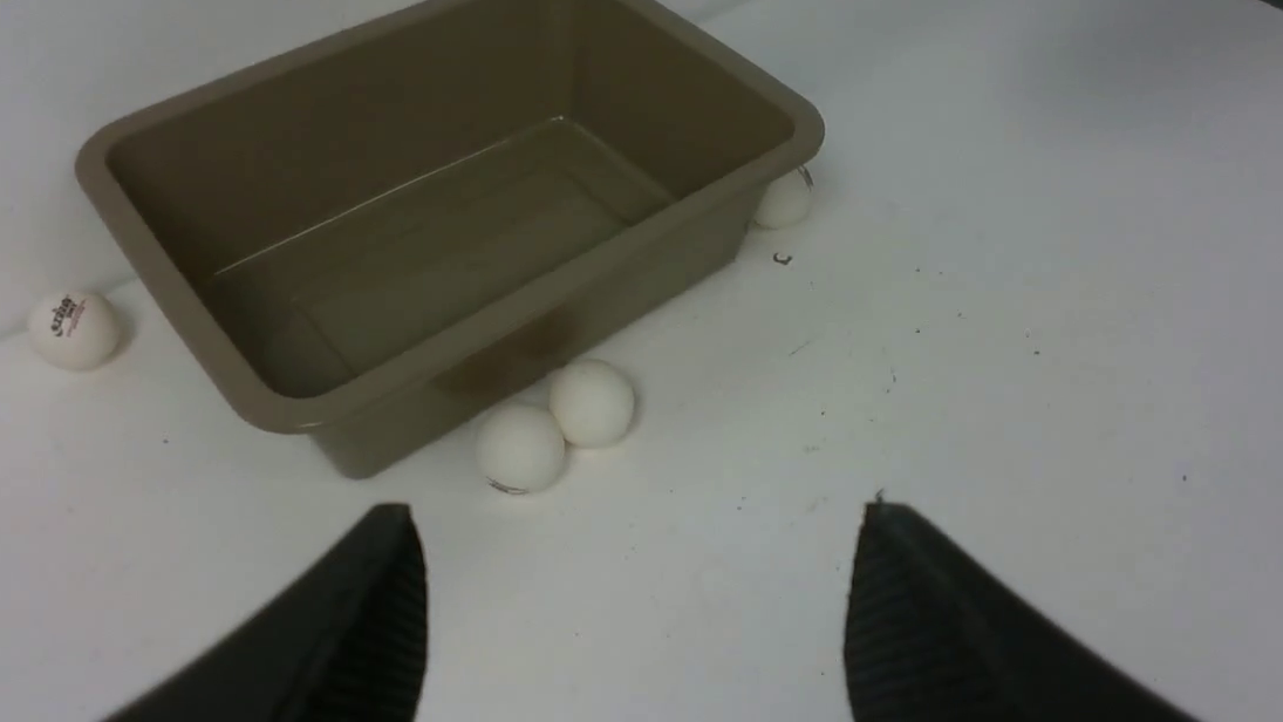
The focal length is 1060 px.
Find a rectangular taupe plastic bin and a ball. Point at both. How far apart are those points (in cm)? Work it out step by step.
Rectangular taupe plastic bin: at (409, 208), depth ≈ 61.2 cm
Ball: at (592, 397), depth ≈ 47.8 cm
Offset in the image plane ≈ 14.7 cm
Depth offset = 61.2 - 47.8 = 13.4 cm
Distance = √(offset in the image plane² + depth offset²) = √(14.7² + 13.4²) = 19.9 cm
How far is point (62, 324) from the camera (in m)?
0.504
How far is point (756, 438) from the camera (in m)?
0.507
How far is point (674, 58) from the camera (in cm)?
57.8
